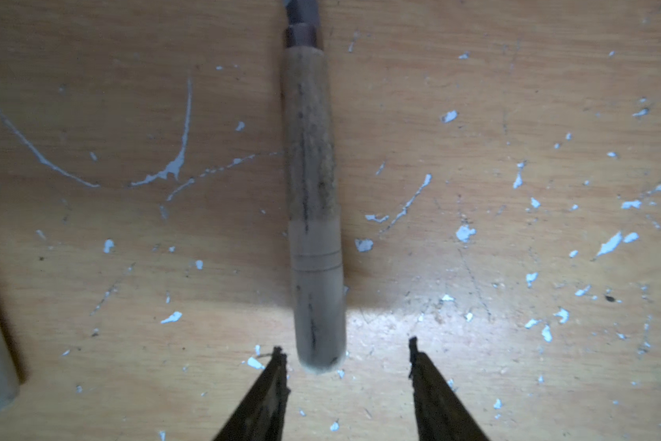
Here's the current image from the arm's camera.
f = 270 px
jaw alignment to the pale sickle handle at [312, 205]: 0.5 in left, 1.6 in up
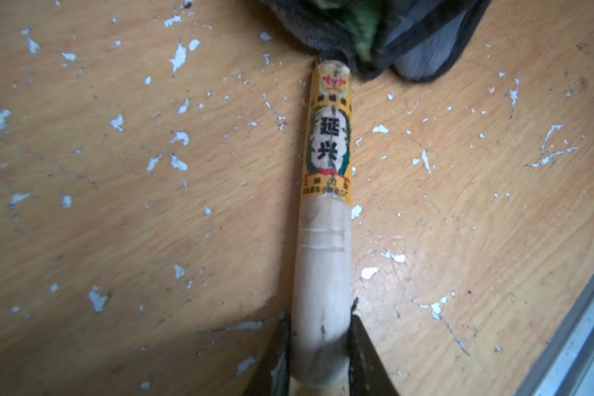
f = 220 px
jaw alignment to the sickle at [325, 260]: 0.2 in right, 1.1 in up
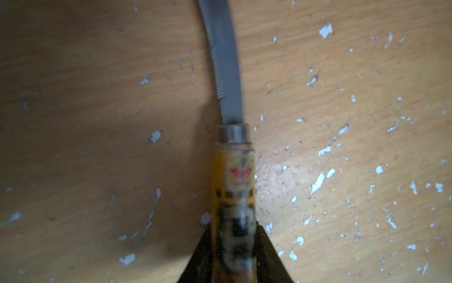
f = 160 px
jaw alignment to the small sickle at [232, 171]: 0.0 in right, 1.8 in up
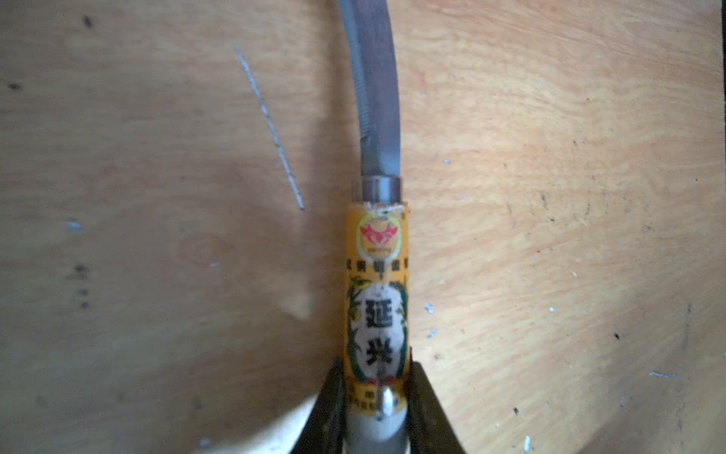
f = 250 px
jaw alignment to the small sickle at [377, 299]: 0.1 in right, 1.5 in up
